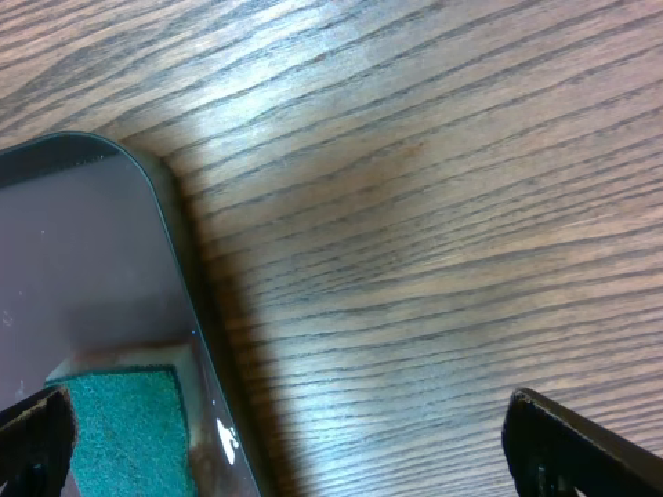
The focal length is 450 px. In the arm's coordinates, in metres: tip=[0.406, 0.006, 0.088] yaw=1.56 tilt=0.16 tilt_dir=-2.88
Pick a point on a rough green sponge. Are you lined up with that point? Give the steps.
Rough green sponge: pixel (130, 461)
Going straight down, the gripper lands at: (298, 269)
Offset right in the image ~ -0.066 m
Offset up in the image ~ -0.074 m
Image right, in the arm's axes = (cos(yaw), sin(yaw)) = (cos(1.56), sin(1.56)) = (0.011, 1.000)
Image up, in the arm's axes = (-sin(yaw), cos(yaw)) = (-1.000, 0.011)
Move = offset right * image right + offset up * image up = -0.066 * (0.011, 1.000) + (-0.074) * (-1.000, 0.011) = (0.073, -0.067) m
New position = tip + move = (0.406, 0.006) + (0.073, -0.067) = (0.479, -0.061) m
Distance to move = sqrt(0.073**2 + (-0.067)**2) = 0.099 m
Lined up (within 0.02 m)? 0.099 >= 0.02, so no
